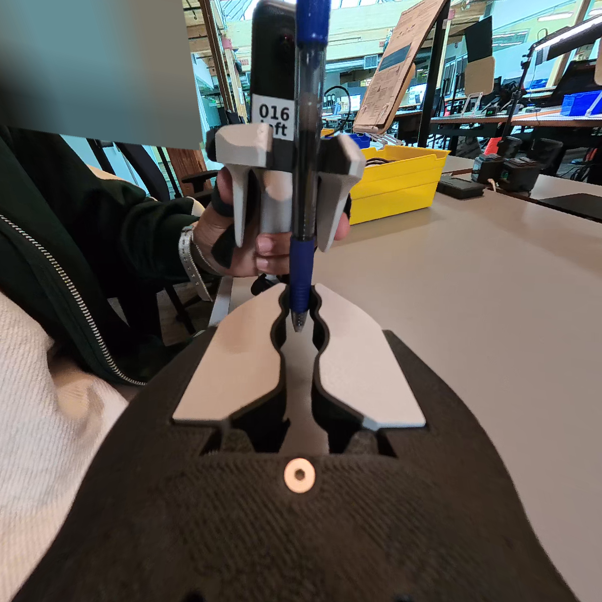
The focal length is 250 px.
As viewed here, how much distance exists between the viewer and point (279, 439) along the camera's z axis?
18.6cm

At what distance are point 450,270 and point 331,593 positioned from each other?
370mm

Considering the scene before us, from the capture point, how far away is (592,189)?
51.4 cm

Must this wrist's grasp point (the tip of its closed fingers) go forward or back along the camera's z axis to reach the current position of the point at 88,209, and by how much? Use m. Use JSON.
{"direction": "forward", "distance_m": 0.158}

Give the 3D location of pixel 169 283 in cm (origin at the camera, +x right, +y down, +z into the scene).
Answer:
(-20.1, -2.6, 38.5)

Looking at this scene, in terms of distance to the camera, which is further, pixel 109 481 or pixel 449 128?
pixel 449 128

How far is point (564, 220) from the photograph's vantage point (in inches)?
16.58

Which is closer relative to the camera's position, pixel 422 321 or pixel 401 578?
pixel 401 578

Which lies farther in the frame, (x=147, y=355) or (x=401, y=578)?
(x=147, y=355)

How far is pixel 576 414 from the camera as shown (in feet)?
0.581

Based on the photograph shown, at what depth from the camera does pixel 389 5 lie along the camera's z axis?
15.789 ft

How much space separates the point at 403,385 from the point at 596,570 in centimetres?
15.8

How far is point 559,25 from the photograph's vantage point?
4675 millimetres

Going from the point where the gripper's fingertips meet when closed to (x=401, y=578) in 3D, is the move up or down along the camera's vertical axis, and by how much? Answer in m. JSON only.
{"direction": "down", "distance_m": 0.050}

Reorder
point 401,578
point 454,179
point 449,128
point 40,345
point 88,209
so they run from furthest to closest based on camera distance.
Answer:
point 449,128 → point 454,179 → point 88,209 → point 40,345 → point 401,578

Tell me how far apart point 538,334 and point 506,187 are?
19.55 inches

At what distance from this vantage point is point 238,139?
0.101 metres

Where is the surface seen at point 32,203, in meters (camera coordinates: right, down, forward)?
(-0.228, -0.083, 0.214)

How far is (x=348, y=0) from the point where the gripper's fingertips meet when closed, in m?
7.323

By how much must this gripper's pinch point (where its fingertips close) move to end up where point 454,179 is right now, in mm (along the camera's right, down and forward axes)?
(376, -292, 474)

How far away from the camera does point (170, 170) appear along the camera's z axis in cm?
147.5

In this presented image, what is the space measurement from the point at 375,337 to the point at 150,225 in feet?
1.057

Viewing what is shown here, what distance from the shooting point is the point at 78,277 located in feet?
0.721

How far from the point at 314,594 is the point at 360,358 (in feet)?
0.181

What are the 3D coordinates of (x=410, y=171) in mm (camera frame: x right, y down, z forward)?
(202, -240, 467)

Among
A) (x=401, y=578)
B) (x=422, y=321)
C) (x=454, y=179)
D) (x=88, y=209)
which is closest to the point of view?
(x=401, y=578)

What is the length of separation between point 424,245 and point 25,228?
46.6cm
